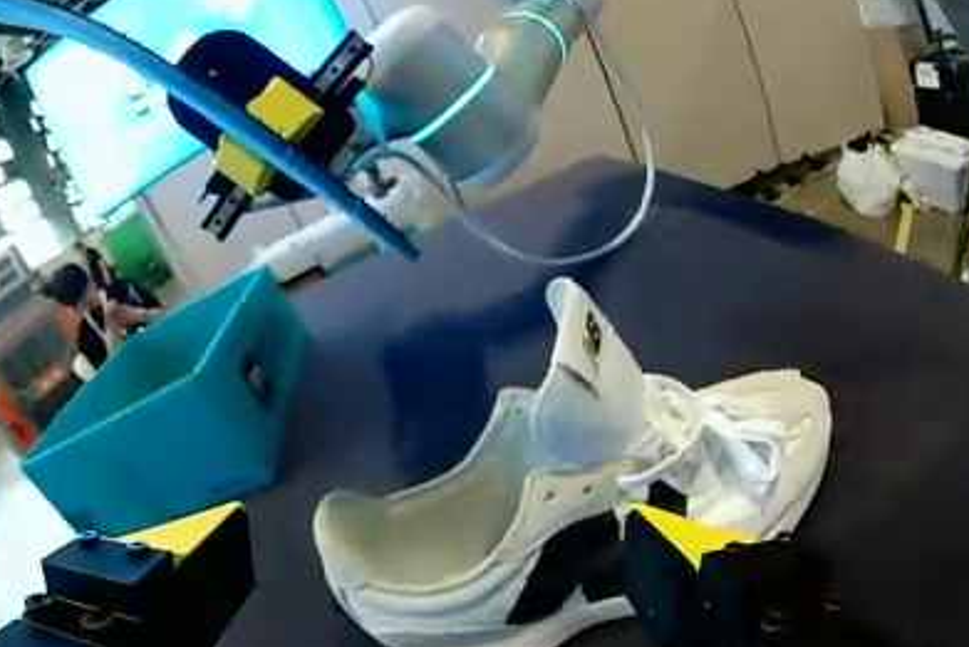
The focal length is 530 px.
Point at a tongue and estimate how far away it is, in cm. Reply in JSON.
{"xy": [588, 402], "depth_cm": 19.2}
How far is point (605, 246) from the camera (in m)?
0.634
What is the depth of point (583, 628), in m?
0.237
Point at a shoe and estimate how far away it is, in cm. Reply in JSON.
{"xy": [429, 556], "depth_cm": 25.0}
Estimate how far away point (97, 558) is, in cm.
6.6
